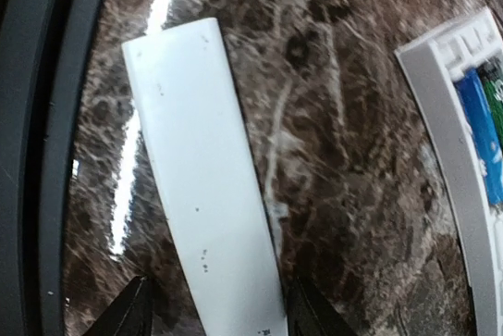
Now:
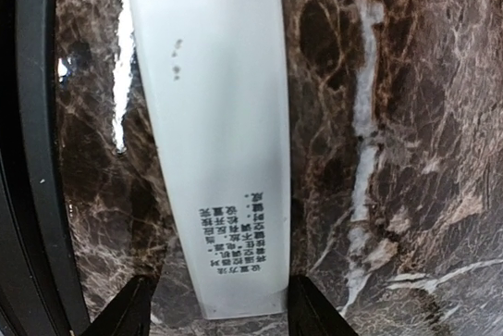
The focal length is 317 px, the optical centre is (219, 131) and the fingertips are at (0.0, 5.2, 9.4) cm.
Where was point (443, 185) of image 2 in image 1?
[352, 322]
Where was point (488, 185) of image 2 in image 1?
[401, 319]
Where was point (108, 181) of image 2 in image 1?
[98, 301]
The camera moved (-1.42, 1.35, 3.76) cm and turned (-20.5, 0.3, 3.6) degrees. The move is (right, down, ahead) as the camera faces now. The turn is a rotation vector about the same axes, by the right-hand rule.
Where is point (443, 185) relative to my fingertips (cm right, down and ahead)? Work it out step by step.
Same point in image 1: (352, 322)
Lens distortion: too large to triangulate
Depth ~ 7.7 cm
Right of the camera ~ 6.6 cm
Down from the camera ~ 1.6 cm
From the fingertips = (right, down, depth) - fingertips = (6.6, 1.6, 7.7) - (0.0, 5.2, 9.4) = (6.6, -3.6, -1.7) cm
Would the fingertips close on that exact spot? no
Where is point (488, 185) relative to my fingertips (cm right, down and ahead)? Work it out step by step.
Same point in image 1: (401, 319)
Lens distortion: too large to triangulate
Depth ~ 7.8 cm
Right of the camera ~ 8.9 cm
Down from the camera ~ 1.8 cm
From the fingertips = (right, down, depth) - fingertips = (8.9, 1.8, 7.8) - (0.0, 5.2, 9.4) = (8.9, -3.4, -1.6) cm
Would the fingertips close on that exact spot? no
